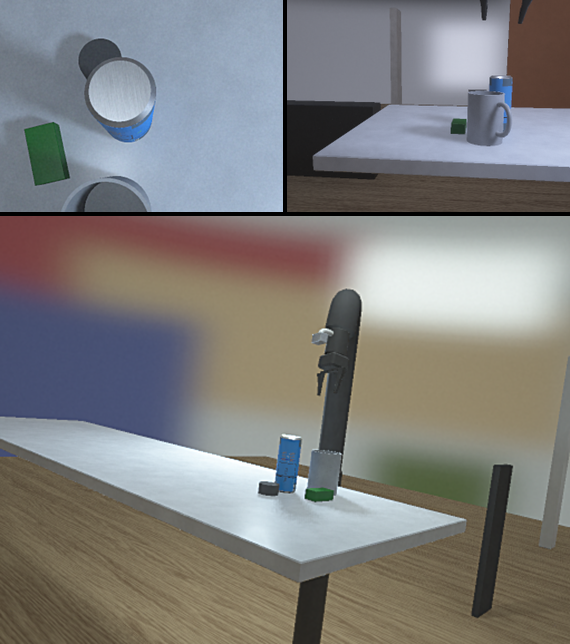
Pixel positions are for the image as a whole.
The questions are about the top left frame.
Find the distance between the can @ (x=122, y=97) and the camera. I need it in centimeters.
23.8
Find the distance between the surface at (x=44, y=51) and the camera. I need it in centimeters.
38.7
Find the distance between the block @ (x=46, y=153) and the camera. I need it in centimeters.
33.9
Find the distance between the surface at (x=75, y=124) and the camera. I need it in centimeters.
37.0
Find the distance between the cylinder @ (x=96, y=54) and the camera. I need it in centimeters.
36.0
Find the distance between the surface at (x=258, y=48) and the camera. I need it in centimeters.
38.5
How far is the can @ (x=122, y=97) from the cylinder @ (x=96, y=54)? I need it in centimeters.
13.6
